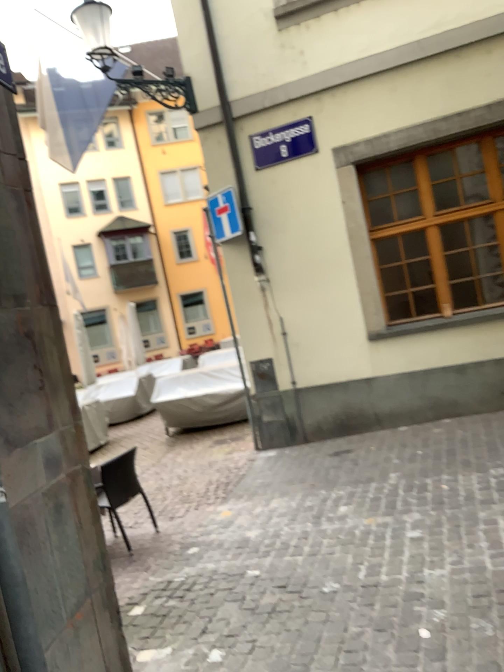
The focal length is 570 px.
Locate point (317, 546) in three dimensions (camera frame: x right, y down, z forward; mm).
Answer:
(437, 1432, 3824)

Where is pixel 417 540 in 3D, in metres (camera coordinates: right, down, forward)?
(1.03, 1.29, 3.54)

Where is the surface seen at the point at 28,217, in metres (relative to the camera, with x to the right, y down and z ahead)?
(-0.96, -0.50, 2.43)

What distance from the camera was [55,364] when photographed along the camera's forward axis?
245 cm

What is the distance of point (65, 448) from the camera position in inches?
94.3

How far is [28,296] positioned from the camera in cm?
235

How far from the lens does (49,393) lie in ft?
7.77

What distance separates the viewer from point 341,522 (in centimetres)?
414

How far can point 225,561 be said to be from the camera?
393cm

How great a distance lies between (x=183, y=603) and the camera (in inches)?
136

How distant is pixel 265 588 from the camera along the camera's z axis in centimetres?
338

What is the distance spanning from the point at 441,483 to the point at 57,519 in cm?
317

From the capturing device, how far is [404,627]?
266 centimetres

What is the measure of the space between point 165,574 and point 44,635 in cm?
206
